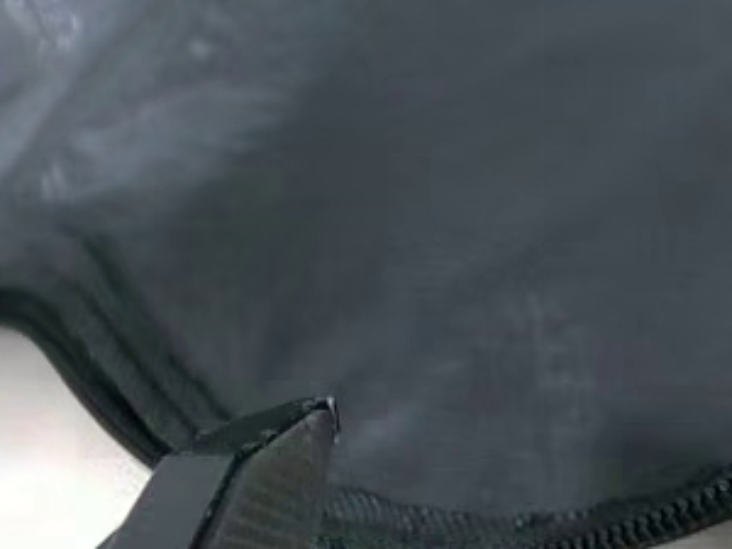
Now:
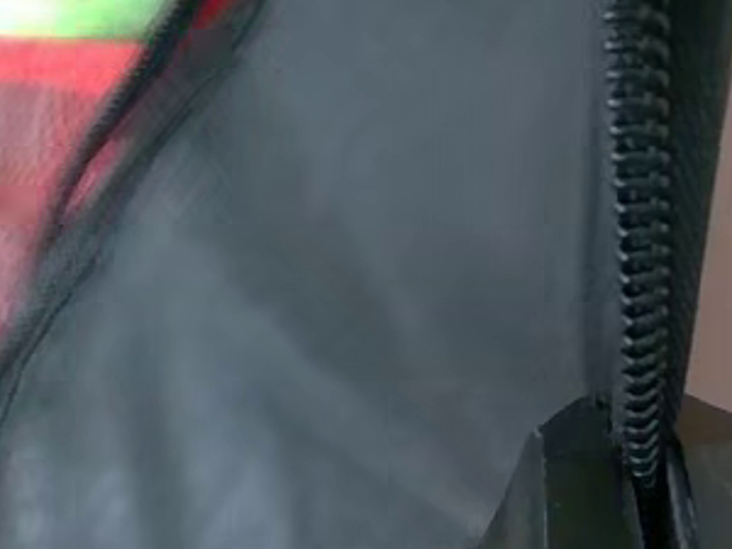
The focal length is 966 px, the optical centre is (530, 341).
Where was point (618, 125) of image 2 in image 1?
on the gripper
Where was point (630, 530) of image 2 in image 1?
on the gripper
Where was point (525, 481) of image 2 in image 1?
on the gripper
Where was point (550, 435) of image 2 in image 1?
on the gripper
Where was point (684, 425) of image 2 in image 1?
on the gripper
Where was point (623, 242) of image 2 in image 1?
on the gripper
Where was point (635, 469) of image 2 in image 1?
on the gripper
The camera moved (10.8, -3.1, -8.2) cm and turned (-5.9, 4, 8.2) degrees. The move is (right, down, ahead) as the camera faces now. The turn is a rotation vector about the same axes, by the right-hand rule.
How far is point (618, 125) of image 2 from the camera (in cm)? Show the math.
Match in image 1: it moves with the camera, so can't triangulate
Depth by eye ≈ 6.5 cm
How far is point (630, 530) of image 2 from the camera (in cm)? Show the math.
Match in image 1: it moves with the camera, so can't triangulate
Depth by eye ≈ 6.9 cm
